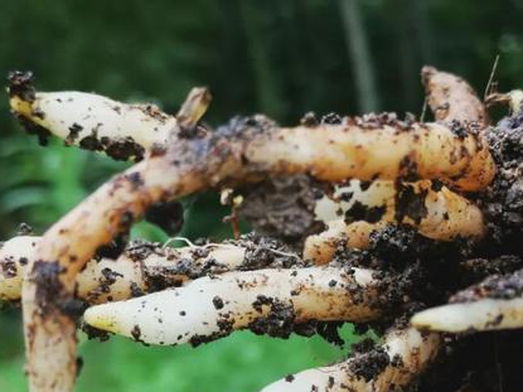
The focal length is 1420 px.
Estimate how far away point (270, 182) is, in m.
0.230
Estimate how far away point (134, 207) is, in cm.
22.5
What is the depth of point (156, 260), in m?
0.274
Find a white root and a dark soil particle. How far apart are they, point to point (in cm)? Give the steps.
White root: at (242, 305), depth ≈ 25.9 cm
Dark soil particle: at (282, 207), depth ≈ 23.6 cm
Offset in the image plane ≈ 1.9 cm
Depth offset = 25.9 - 23.6 = 2.3 cm
Total distance = √(offset in the image plane² + depth offset²) = √(1.9² + 2.3²) = 3.0 cm
